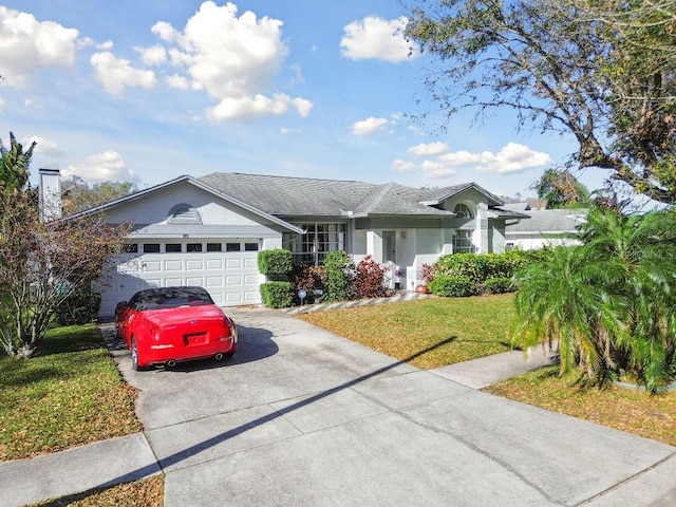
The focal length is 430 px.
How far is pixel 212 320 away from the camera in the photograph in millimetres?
7812

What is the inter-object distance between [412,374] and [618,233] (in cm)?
407

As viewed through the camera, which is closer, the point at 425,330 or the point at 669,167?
the point at 669,167

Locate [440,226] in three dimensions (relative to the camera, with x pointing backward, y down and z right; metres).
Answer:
(-19.69, -1.22, 4.67)

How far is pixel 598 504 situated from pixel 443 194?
16.7m

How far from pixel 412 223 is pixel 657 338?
1285cm

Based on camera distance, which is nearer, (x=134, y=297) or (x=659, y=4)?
(x=659, y=4)

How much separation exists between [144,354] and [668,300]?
8.20 meters

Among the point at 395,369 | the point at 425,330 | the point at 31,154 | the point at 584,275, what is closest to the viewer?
the point at 584,275

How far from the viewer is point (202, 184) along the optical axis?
14.2m

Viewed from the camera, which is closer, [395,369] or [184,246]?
[395,369]

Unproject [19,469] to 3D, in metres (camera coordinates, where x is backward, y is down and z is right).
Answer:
(-4.55, 2.27, -3.34)

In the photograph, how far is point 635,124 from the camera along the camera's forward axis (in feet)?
27.5

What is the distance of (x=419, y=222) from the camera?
62.4ft

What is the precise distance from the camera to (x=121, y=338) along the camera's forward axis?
10273mm

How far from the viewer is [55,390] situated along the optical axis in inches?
270

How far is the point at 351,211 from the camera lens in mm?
17922

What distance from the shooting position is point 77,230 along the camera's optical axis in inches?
364

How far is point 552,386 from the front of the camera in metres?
6.90

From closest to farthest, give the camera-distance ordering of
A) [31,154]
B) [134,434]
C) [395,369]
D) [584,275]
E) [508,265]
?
[134,434], [584,275], [395,369], [31,154], [508,265]

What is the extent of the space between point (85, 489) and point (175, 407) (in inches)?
82.2

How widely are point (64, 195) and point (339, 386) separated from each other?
10730mm

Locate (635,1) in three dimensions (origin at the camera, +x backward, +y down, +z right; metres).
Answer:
(-7.26, -4.22, 4.98)
